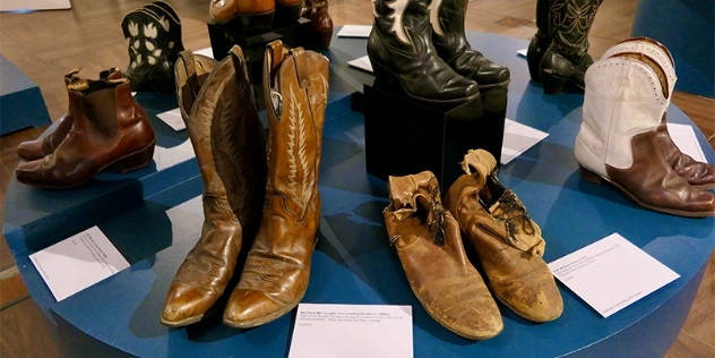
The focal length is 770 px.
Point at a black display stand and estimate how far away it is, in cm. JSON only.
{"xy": [429, 133], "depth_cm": 124.4}
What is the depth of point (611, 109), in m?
1.17
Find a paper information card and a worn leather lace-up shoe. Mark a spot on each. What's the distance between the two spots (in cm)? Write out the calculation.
Paper information card: pixel (611, 273), depth ~ 106.7 cm
Worn leather lace-up shoe: pixel (504, 240), depth ~ 102.7 cm
Difference in the image plane ~ 16.4 cm
Depth difference = 106.7 - 102.7 = 4.0 cm
Straight-line distance = sqrt(difference in the image plane**2 + depth difference**2) = sqrt(16.4**2 + 4.0**2) = 16.9 cm
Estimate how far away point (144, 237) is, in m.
1.23
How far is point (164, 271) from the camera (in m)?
1.14
